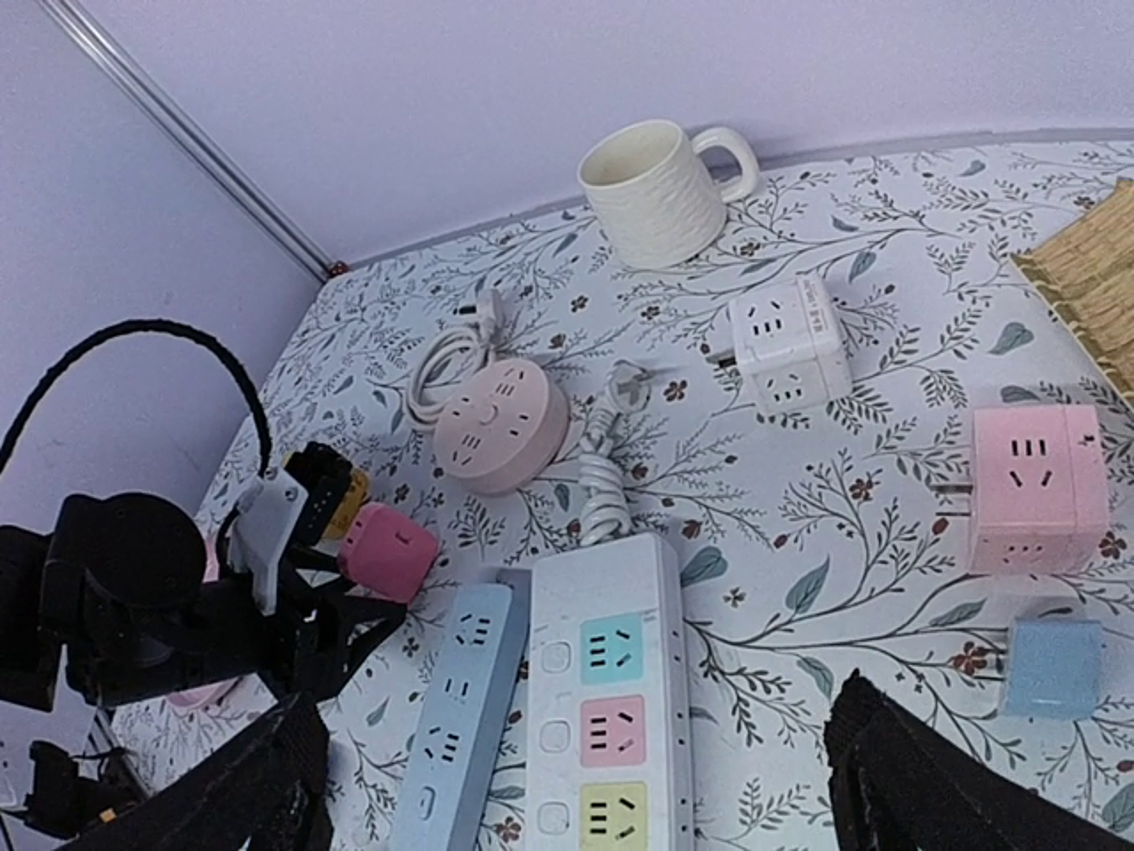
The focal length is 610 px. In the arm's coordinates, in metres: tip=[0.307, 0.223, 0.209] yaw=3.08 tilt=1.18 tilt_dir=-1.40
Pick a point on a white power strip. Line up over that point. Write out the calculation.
White power strip: pixel (608, 687)
Spot straight below the gripper: (792, 778)
Error right in the picture ~ -0.076 m
Error up in the picture ~ 0.054 m
Picture right, in the arm's axes = (cos(yaw), sin(yaw)) = (cos(3.08), sin(3.08)) = (-0.998, 0.062)
Picture up, in the arm's axes = (-sin(yaw), cos(yaw)) = (-0.062, -0.998)
Move = error right * picture right + error up * picture up = -0.076 * (-0.998, 0.062) + 0.054 * (-0.062, -0.998) = (0.072, -0.059) m
New position = tip + move = (0.307, 0.223) + (0.072, -0.059) = (0.379, 0.164) m
Distance to move = sqrt(0.072**2 + (-0.059)**2) = 0.093 m
Lined up to begin with (within 0.02 m)? 0.093 >= 0.02, so no
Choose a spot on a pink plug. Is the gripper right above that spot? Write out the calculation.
Pink plug: pixel (387, 554)
Spot straight below the gripper: (792, 778)
Error right in the picture ~ -0.233 m
Error up in the picture ~ 0.162 m
Picture right, in the arm's axes = (cos(yaw), sin(yaw)) = (cos(3.08), sin(3.08)) = (-0.998, 0.062)
Picture up, in the arm's axes = (-sin(yaw), cos(yaw)) = (-0.062, -0.998)
Move = error right * picture right + error up * picture up = -0.233 * (-0.998, 0.062) + 0.162 * (-0.062, -0.998) = (0.222, -0.176) m
New position = tip + move = (0.307, 0.223) + (0.222, -0.176) = (0.529, 0.047) m
Distance to move = sqrt(0.222**2 + (-0.176)**2) = 0.283 m
Lined up (within 0.02 m)? 0.283 >= 0.02, so no
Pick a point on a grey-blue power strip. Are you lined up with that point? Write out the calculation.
Grey-blue power strip: pixel (466, 708)
Spot straight below the gripper: (792, 778)
Error right in the picture ~ -0.165 m
Error up in the picture ~ 0.053 m
Picture right, in the arm's axes = (cos(yaw), sin(yaw)) = (cos(3.08), sin(3.08)) = (-0.998, 0.062)
Picture up, in the arm's axes = (-sin(yaw), cos(yaw)) = (-0.062, -0.998)
Move = error right * picture right + error up * picture up = -0.165 * (-0.998, 0.062) + 0.053 * (-0.062, -0.998) = (0.161, -0.063) m
New position = tip + move = (0.307, 0.223) + (0.161, -0.063) = (0.468, 0.160) m
Distance to move = sqrt(0.161**2 + (-0.063)**2) = 0.173 m
Lined up (within 0.02 m)? 0.173 >= 0.02, so no
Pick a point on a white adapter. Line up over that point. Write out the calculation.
White adapter: pixel (789, 353)
Spot straight below the gripper: (792, 778)
Error right in the picture ~ 0.048 m
Error up in the picture ~ 0.194 m
Picture right, in the arm's axes = (cos(yaw), sin(yaw)) = (cos(3.08), sin(3.08)) = (-0.998, 0.062)
Picture up, in the arm's axes = (-sin(yaw), cos(yaw)) = (-0.062, -0.998)
Move = error right * picture right + error up * picture up = 0.048 * (-0.998, 0.062) + 0.194 * (-0.062, -0.998) = (-0.060, -0.191) m
New position = tip + move = (0.307, 0.223) + (-0.060, -0.191) = (0.247, 0.032) m
Distance to move = sqrt((-0.060)**2 + (-0.191)**2) = 0.200 m
Lined up to begin with (within 0.02 m)? 0.200 >= 0.02, so no
